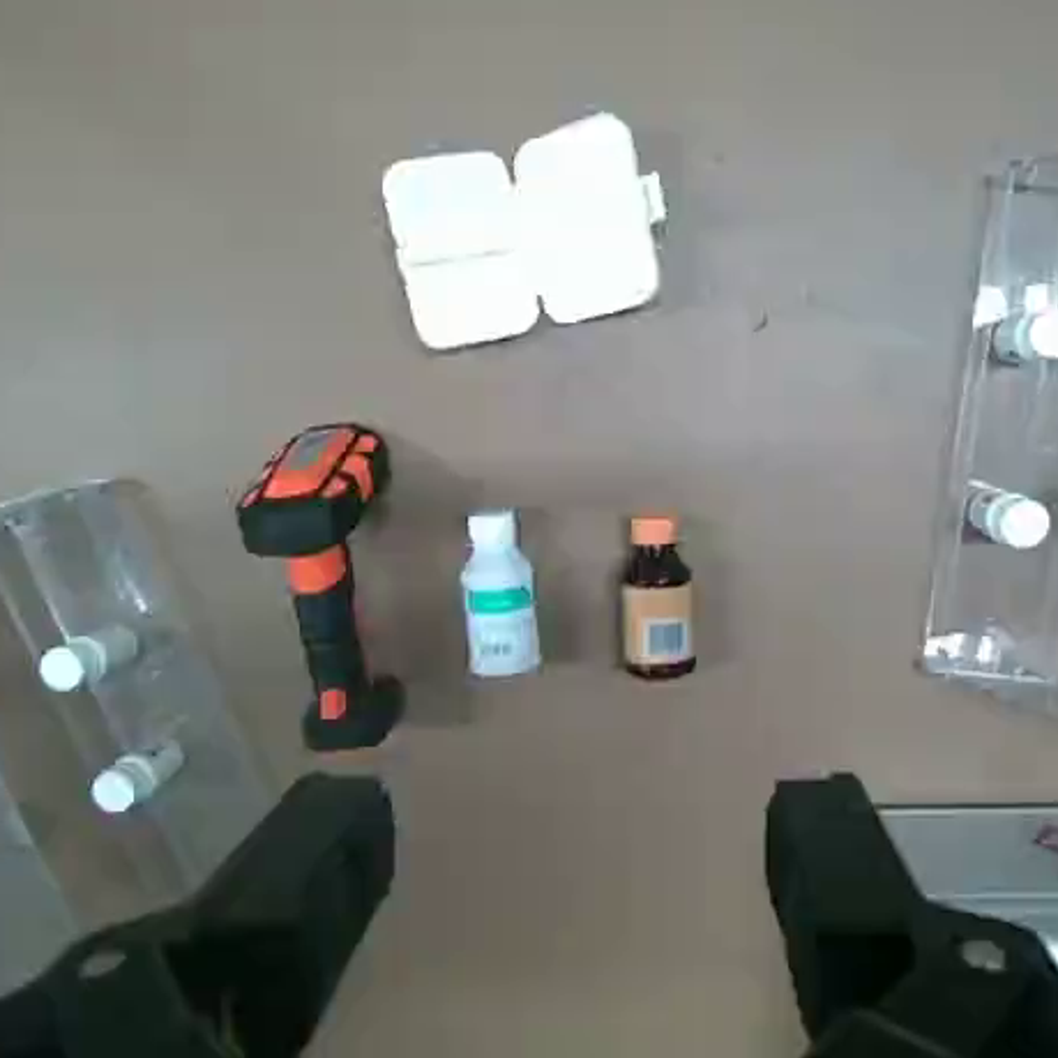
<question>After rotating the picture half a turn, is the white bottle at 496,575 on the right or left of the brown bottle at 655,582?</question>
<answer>right</answer>
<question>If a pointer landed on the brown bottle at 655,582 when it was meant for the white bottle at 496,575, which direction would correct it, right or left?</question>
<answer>left</answer>
